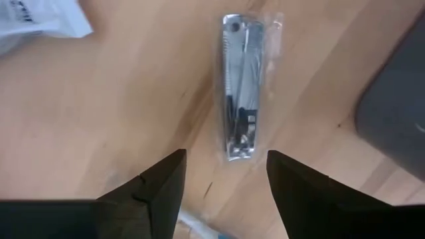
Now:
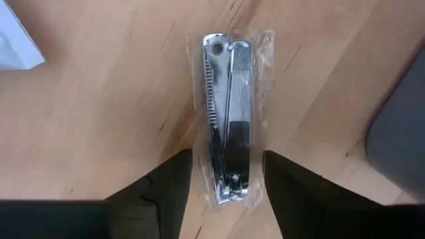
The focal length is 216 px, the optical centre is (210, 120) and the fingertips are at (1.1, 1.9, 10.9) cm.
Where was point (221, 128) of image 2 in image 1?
[234, 99]
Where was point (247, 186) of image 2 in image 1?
[253, 145]
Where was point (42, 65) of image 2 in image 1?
[90, 36]
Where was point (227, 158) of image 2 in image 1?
[237, 124]
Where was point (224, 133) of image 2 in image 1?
[236, 103]
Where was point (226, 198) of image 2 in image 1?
[236, 155]
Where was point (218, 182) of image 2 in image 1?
[229, 142]
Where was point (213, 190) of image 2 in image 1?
[225, 148]
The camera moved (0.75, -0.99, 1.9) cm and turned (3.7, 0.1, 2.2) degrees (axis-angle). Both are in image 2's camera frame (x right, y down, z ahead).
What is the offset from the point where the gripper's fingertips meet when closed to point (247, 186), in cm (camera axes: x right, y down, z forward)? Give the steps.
Match in image 1: (253, 145)
Lens distortion: small
With the camera's turn undone = (253, 145) rotated by (-3.7, -0.1, -2.2) degrees = (254, 158)
Parallax in y = 158 - 186 = -28 px
Pixels from centre = 158 - 120 = 38 px
Depth = (focal length × move down - pixels from centre × move ahead) / parallax = (216 × (-0.99) - 38 × 1.9) / (-28) = (-213.84 - 72.2) / (-28) = -286.04 / (-28) = 10.2 cm
Right of the camera = (x - centre x) × depth / focal length = (247 - 210) × 10.2 / 216 = 1.7 cm
Down from the camera = (y - centre y) × depth / focal length = (186 - 120) × 10.2 / 216 = 3.1 cm
From the fingertips = (right, down, depth) - fingertips = (1.7, 3.1, 10.2) - (1.1, 1.9, 10.9) = (0.6, 1.2, -0.7) cm
Would the fingertips close on that exact spot? yes
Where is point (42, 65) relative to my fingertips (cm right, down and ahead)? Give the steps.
Match in image 1: (90, 36)
Lens distortion: small
With the camera's turn undone = (90, 36) rotated by (-3.7, -0.1, -2.2) degrees = (89, 56)
Parallax in x = 89 - 42 = 47 px
Pixels from centre = 89 - 210 = -121 px
Depth = (focal length × move right - pixels from centre × move ahead) / parallax = (216 × 0.75 - (-121) × 1.9) / 47 = (162 - (-229.9)) / 47 = 391.9 / 47 = 8.3 cm
Right of the camera = (x - centre x) × depth / focal length = (42 - 210) × 8.3 / 216 = -6.5 cm
Down from the camera = (y - centre y) × depth / focal length = (65 - 120) × 8.3 / 216 = -2.1 cm
From the fingertips = (right, down, depth) - fingertips = (-6.5, -2.1, 8.3) - (1.1, 1.9, 10.9) = (-7.6, -4.0, -2.6) cm
Would the fingertips close on that exact spot? no
